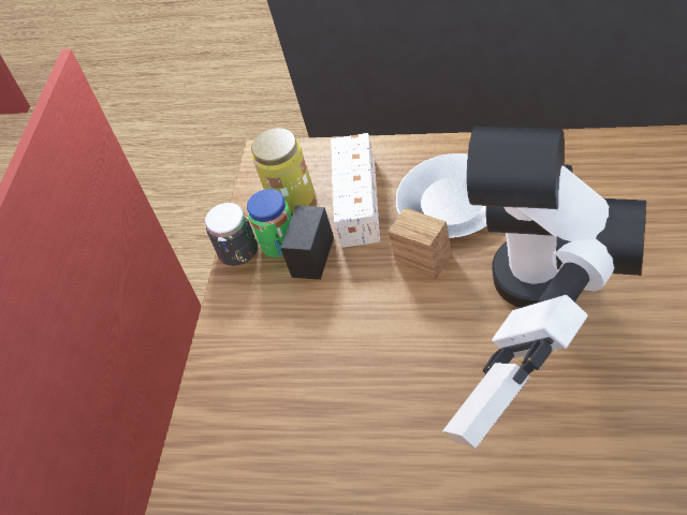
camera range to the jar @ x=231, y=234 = 1.80 m
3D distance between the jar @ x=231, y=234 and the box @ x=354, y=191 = 0.23 m
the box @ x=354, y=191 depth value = 1.82 m
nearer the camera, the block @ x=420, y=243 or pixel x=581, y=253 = Pixel x=581, y=253
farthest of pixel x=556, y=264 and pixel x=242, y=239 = Pixel x=242, y=239
